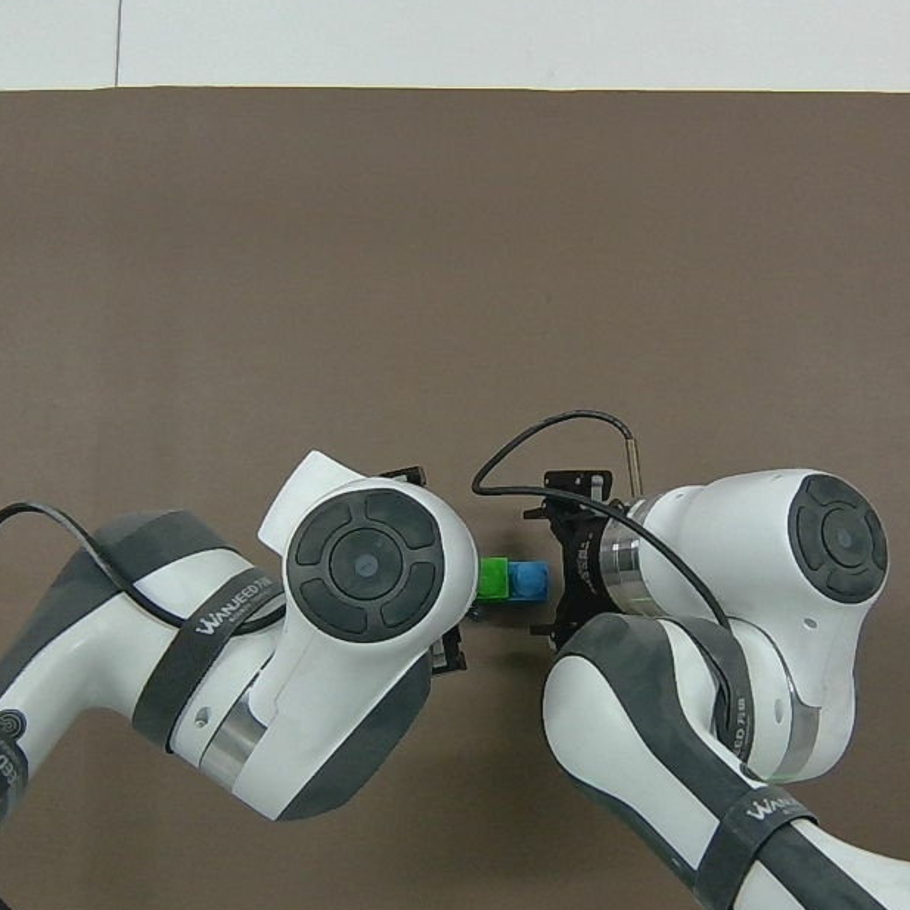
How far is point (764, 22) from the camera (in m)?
0.911
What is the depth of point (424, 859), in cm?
82.3
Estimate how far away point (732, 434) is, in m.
0.866
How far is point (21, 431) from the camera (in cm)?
86.8
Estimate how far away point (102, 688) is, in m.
0.474
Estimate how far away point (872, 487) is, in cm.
86.1
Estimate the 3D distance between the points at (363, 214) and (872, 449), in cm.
48.7
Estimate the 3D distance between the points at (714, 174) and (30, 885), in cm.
82.7
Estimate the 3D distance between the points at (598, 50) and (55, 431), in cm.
58.3
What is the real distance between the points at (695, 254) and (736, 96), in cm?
14.8
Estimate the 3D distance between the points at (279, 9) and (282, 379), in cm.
34.1
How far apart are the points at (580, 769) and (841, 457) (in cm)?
45.5
